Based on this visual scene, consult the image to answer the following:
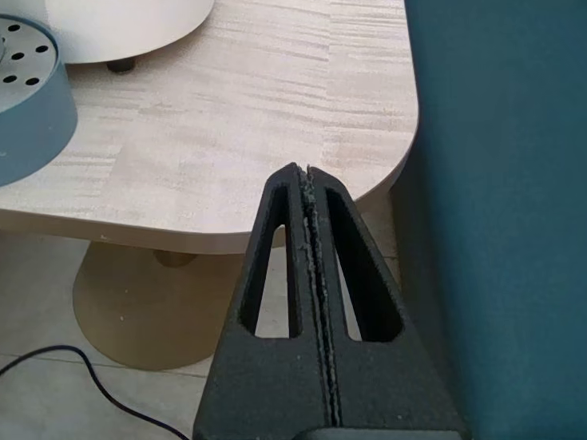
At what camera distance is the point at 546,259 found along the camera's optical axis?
681mm

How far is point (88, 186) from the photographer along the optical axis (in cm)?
29.1

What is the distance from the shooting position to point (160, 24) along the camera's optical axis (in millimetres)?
351

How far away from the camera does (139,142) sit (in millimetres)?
321

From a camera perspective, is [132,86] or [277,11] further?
[277,11]

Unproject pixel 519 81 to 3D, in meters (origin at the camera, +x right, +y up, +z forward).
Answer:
(0.397, 0.245, 0.926)

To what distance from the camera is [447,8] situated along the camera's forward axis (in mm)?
1090

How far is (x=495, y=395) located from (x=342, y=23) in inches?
16.74

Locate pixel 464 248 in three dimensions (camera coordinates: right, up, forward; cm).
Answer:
(22.1, -3.7, 68.8)

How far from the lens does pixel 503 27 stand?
3.448 feet

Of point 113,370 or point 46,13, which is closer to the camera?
point 46,13

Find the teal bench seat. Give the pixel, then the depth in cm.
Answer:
(580,196), 75.8 cm

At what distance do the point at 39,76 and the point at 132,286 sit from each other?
0.81m

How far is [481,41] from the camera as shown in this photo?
3.313ft

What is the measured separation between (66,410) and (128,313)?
20.6 cm

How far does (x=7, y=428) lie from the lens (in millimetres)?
846

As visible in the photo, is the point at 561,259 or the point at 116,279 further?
the point at 116,279
